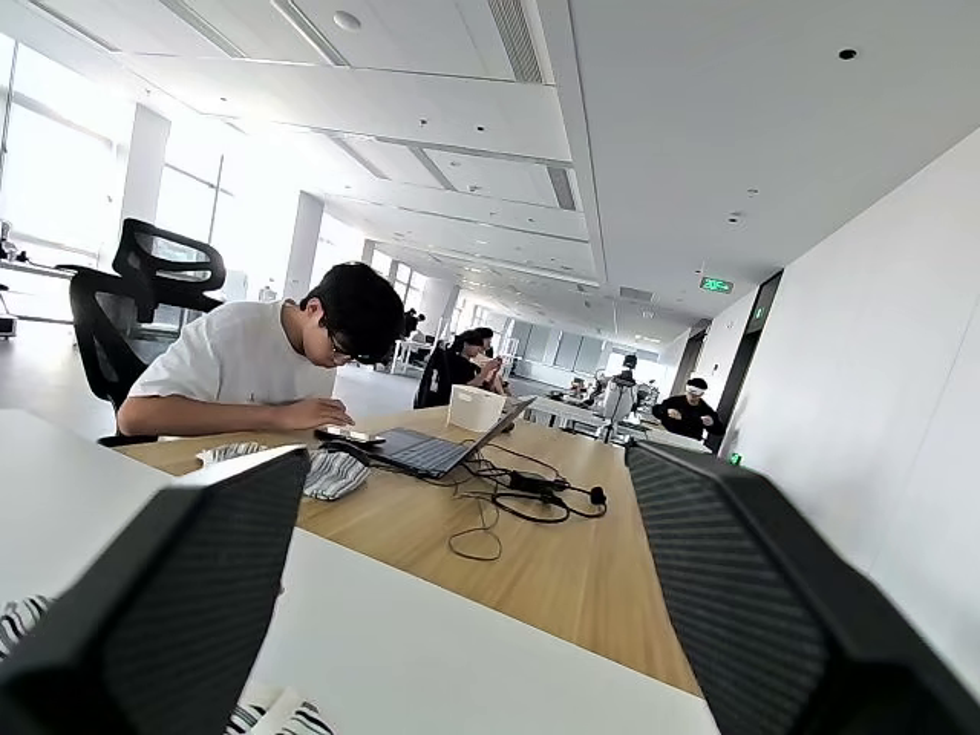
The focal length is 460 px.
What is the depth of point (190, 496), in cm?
6.4
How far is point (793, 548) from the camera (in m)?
0.061
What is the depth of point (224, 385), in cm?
87.2
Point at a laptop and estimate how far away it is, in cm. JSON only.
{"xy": [409, 450], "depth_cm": 91.8}
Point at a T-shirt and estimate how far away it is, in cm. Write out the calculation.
Pixel: (233, 356)
Endpoints: (231, 303), (231, 403)
Apparent span = 403 - 303 = 100 px
Real span ≈ 19.5 cm
Depth = focal length × real span / apparent span = 460 × 19.5 / 100 = 89.7 cm
